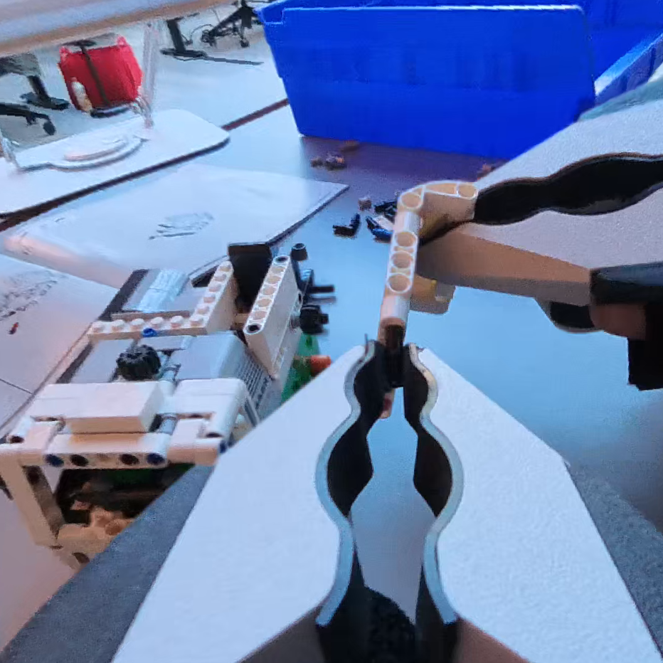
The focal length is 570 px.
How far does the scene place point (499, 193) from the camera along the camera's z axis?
185 mm

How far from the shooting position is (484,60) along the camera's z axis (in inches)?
16.76

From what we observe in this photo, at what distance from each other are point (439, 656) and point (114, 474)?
15.1 cm

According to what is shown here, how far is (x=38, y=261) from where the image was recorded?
0.429 m

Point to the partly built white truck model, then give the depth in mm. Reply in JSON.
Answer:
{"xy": [130, 419], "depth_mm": 176}

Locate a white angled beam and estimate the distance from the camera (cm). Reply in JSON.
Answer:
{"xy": [402, 260], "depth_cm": 16.2}

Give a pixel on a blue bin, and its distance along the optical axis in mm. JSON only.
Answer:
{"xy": [455, 57], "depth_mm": 439}

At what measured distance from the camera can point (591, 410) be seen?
23.2 cm

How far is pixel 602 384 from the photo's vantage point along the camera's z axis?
244 mm

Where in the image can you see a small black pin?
(390, 360)

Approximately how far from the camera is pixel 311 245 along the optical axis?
0.403 meters

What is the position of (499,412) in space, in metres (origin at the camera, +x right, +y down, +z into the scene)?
(0.033, 0.016, 0.105)

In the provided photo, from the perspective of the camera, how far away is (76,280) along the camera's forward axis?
0.368 m

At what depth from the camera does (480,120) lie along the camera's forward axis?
45.7 centimetres

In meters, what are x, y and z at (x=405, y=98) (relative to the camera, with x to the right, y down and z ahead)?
(0.066, -0.181, 0.488)
